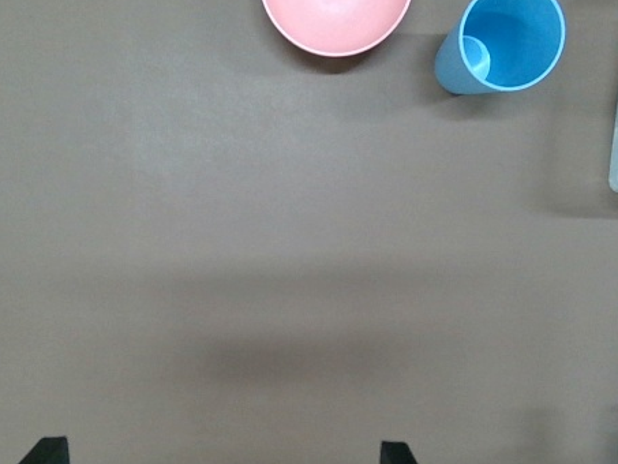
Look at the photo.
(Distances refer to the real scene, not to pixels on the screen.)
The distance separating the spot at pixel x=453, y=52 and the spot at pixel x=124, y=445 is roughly 504 millimetres.
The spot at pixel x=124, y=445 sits 546 millimetres from the camera.
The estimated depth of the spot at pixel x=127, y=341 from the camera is 535 millimetres.
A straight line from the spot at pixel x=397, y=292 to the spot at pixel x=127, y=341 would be 287 millimetres long.
